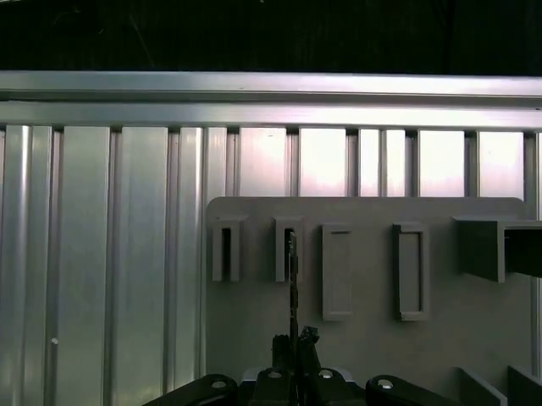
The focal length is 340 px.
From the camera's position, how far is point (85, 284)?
0.22 m

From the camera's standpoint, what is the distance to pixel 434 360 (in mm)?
212

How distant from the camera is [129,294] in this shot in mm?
219

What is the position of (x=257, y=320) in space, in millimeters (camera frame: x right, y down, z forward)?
(-8, 72, 213)

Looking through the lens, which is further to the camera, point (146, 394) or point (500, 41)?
point (500, 41)

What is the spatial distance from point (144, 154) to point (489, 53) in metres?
1.19

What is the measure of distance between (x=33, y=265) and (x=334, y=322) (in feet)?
0.66

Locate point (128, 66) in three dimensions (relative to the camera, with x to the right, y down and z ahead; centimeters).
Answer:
(-42.8, -42.7, 100.6)

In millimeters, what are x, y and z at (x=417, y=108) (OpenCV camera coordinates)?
(98, -66, 223)

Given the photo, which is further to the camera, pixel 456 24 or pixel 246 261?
pixel 456 24

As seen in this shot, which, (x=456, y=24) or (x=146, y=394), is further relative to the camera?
(x=456, y=24)

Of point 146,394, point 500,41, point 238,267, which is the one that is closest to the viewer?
point 238,267

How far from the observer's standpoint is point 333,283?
0.20 meters

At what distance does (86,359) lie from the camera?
219 millimetres

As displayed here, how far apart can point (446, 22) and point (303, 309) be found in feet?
3.78

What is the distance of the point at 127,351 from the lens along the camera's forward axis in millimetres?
219

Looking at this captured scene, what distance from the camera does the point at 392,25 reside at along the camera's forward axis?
101.9 centimetres

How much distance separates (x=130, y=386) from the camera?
219mm

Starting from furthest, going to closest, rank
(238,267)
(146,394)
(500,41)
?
(500,41), (146,394), (238,267)

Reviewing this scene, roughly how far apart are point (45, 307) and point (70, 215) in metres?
0.06

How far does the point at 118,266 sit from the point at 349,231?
0.15 m

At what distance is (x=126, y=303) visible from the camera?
0.22 metres

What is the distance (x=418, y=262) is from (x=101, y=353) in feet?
0.69
